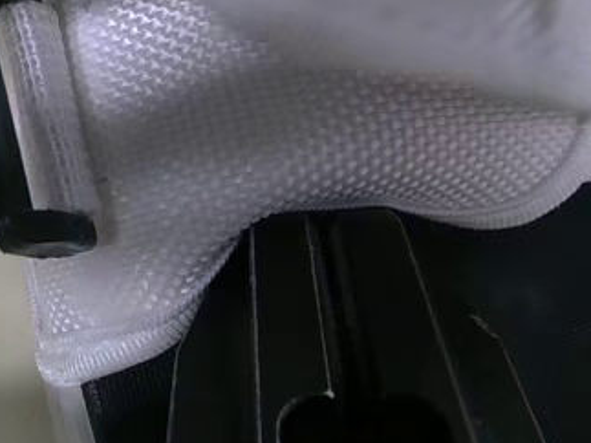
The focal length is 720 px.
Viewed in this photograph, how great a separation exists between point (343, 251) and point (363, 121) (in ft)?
0.04

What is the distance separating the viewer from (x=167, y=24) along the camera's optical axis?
0.226 ft

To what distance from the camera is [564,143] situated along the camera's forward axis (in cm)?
8.1

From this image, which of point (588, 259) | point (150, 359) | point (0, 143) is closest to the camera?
point (0, 143)

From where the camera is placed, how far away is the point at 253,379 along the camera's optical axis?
0.06 meters

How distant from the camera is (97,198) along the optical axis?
0.07 meters

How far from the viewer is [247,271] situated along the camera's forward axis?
7.3cm

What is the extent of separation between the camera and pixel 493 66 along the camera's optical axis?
0.07m

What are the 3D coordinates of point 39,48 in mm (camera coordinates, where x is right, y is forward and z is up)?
(-26, 68, 17)

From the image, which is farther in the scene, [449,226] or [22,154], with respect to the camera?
[449,226]

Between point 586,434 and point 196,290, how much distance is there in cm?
5.7

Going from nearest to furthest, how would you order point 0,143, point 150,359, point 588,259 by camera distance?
point 0,143 < point 150,359 < point 588,259

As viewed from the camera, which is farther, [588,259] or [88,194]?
[588,259]

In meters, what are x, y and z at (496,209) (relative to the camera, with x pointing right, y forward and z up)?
(0.023, 0.084, 0.001)

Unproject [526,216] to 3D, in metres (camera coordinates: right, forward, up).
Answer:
(0.027, 0.086, 0.001)

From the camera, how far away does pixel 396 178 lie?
0.255 ft

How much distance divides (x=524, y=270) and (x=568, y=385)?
17 mm

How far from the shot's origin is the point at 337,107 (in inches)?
2.90

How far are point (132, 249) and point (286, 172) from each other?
0.02 metres

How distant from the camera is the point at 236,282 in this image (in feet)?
0.24

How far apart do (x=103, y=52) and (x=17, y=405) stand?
5.3cm

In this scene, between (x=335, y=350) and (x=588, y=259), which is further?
(x=588, y=259)

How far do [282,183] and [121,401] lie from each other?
3.4cm
